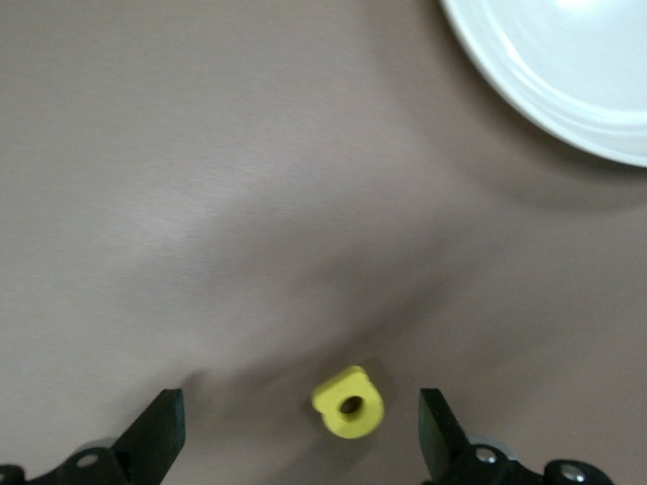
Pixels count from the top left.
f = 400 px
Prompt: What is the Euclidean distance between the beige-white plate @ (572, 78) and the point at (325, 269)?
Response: 131 mm

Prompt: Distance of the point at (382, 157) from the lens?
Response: 167 mm

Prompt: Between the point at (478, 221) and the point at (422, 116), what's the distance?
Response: 51 mm

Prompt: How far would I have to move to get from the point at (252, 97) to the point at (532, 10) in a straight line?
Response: 120 mm

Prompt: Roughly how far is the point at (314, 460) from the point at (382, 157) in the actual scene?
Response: 132 mm

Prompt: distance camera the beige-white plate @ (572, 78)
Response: 166 mm

